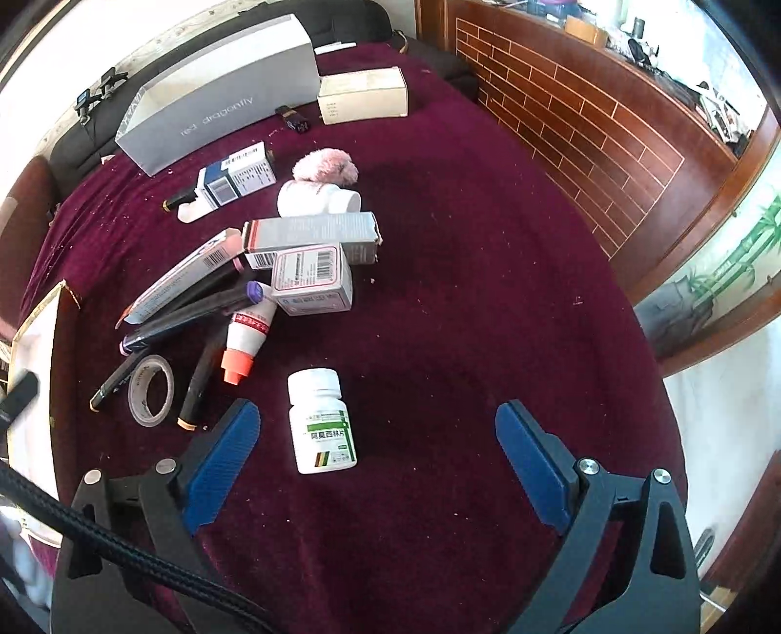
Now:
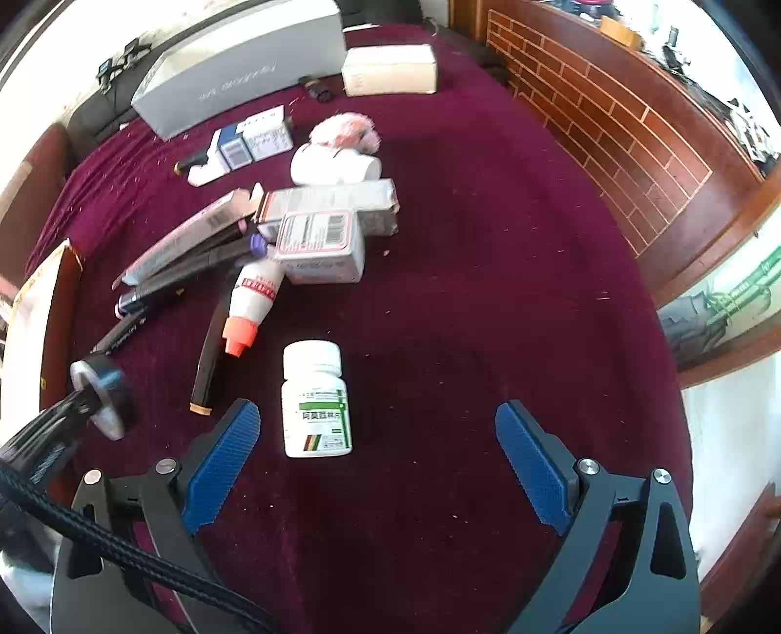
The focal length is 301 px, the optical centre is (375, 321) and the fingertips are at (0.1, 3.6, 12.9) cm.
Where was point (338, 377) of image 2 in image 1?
[339, 399]
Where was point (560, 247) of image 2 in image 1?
[535, 261]
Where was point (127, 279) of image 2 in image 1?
[129, 319]
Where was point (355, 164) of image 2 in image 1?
[337, 196]
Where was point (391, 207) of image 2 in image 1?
[375, 240]
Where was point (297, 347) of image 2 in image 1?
[299, 376]
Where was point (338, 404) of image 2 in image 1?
[341, 423]
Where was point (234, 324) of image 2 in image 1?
[231, 356]
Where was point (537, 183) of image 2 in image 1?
[510, 201]
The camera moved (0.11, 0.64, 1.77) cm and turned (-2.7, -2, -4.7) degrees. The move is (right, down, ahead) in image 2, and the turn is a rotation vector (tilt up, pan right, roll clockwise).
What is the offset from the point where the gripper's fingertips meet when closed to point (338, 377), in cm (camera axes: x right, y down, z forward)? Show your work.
Match in image 1: (339, 399)
Lens distortion: small
With the camera's turn undone = (339, 399) rotated by (2.7, 2, 4.7) degrees = (344, 381)
Disparity in x = 344 − 338 = 6 px, too small to triangulate
Depth ≈ 15.3 cm
Right of the camera = (x − centre x) × depth ÷ focal length = (338 − 375) × 15.3 ÷ 301 = -1.9 cm
Down from the camera = (y − centre y) × depth ÷ focal length = (377 − 321) × 15.3 ÷ 301 = 2.8 cm
From the fingertips = (right, down, depth) − fingertips = (-1.9, 2.8, 15.3) − (0.1, 3.6, 12.9) = (-2.0, -0.8, 2.4) cm
Between the fingers? no
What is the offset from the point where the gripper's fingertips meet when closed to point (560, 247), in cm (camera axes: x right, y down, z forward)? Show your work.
Match in image 1: (535, 261)
Lens distortion: too large to triangulate
Depth ≈ 18.1 cm
Right of the camera ≈ 13.2 cm
Down from the camera ≈ -5.4 cm
From the fingertips = (right, down, depth) − fingertips = (13.2, -5.4, 18.1) − (0.1, 3.6, 12.9) = (13.1, -9.0, 5.2) cm
Between the fingers? no
